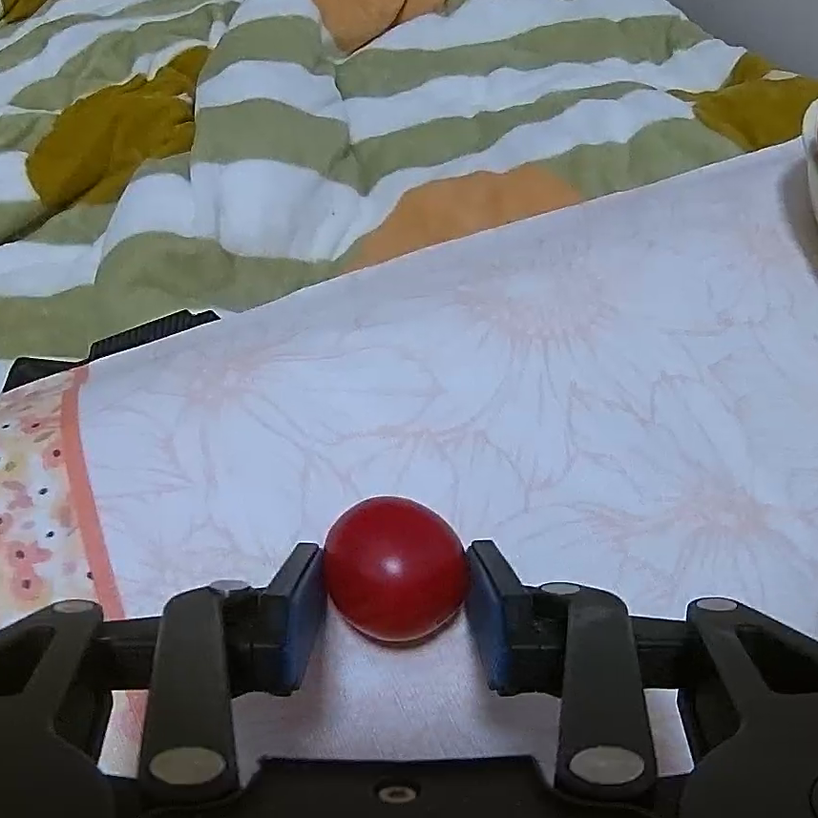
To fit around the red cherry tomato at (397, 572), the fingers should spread thirty-two millimetres.
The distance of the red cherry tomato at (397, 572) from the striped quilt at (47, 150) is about five hundred twenty-six millimetres.
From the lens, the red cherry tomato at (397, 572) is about one hundred forty-seven millimetres away.
